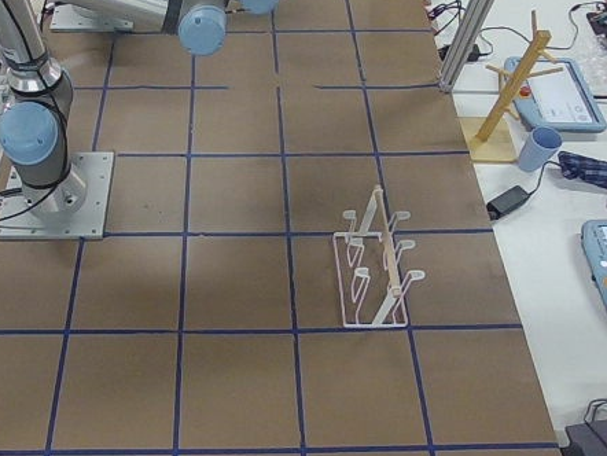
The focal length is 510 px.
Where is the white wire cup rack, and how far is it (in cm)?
(372, 285), 111.1 cm
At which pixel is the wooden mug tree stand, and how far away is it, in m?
(492, 142), 1.394 m
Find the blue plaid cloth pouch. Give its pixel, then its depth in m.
(595, 173), 1.308 m
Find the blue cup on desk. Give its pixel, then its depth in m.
(543, 142), 1.305 m
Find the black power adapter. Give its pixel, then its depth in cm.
(518, 195), 129.8 cm
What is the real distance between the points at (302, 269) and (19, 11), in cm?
75.4
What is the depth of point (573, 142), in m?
1.415
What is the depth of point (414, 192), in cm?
123.0
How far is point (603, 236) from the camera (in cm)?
121.6
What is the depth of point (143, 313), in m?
1.084
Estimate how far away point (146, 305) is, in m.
1.091
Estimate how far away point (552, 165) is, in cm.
135.9
